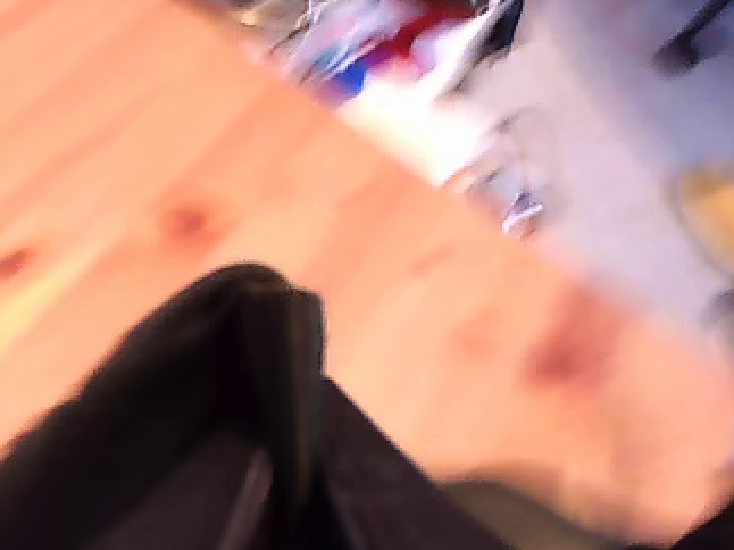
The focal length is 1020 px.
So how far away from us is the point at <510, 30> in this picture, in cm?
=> 194.4 cm
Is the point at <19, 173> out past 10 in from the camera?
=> yes
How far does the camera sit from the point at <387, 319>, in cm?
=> 62.2 cm
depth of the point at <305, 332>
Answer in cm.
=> 11.3 cm
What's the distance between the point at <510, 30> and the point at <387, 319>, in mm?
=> 1433 mm
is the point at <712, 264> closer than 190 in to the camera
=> yes
